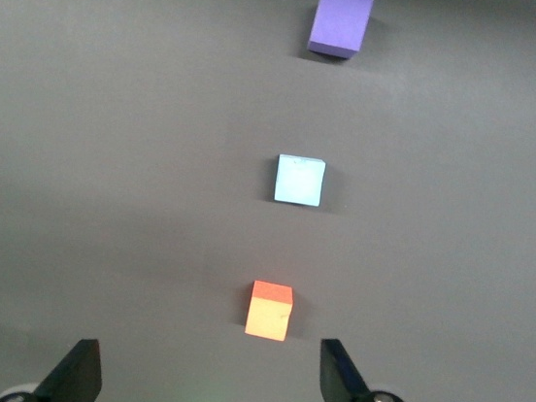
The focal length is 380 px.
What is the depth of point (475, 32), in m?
0.492
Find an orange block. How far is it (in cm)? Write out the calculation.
Position in the image: (271, 300)
Endpoints: (264, 337), (275, 283)
Apparent size = √((275 − 264)² + (337 − 283)²) = 55 px
True size ≈ 8.5 cm
Depth = focal length × true size ÷ apparent size = 380 × 8.5 ÷ 55 = 58.7 cm
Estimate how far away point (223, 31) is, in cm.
53.2
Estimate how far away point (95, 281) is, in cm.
65.3
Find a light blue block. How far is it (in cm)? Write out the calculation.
Position in the image: (299, 174)
Endpoints: (296, 203), (302, 157)
Apparent size = √((302 − 296)² + (203 − 157)²) = 46 px
True size ≈ 6.3 cm
Depth = focal length × true size ÷ apparent size = 380 × 6.3 ÷ 46 = 52.0 cm
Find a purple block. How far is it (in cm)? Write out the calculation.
Position in the image: (343, 14)
Endpoints: (314, 17), (364, 30)
Apparent size = √((364 − 314)² + (30 − 17)²) = 52 px
True size ≈ 6.3 cm
Depth = focal length × true size ÷ apparent size = 380 × 6.3 ÷ 52 = 46.0 cm
